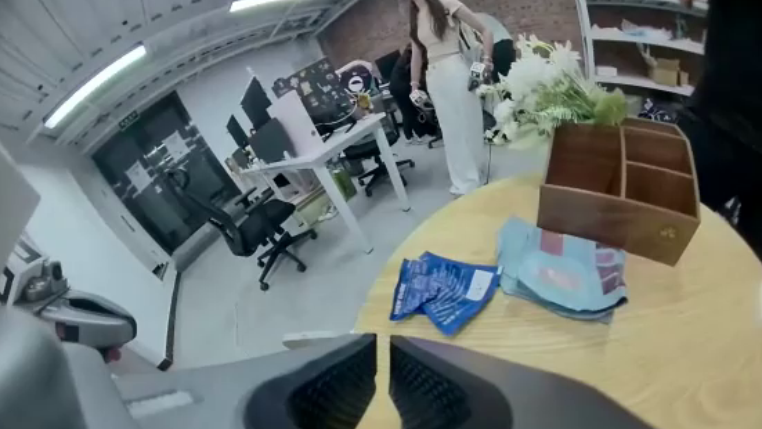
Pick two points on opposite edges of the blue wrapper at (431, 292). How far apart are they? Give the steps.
Real span: about 10.5 cm
Endpoints: (395, 285), (486, 304)
Span in the image = sqrt((486 - 395)^2 + (304 - 285)^2) = 93 px
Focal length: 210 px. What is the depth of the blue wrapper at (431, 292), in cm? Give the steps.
Depth = focal length * real span / span in the image = 210 * 10.5 / 93 = 23.7 cm
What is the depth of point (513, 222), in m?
0.245
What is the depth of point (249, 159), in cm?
183.8
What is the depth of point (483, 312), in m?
0.206
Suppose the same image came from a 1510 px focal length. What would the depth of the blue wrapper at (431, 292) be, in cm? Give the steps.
Depth = focal length * real span / span in the image = 1510 * 10.5 / 93 = 170.5 cm
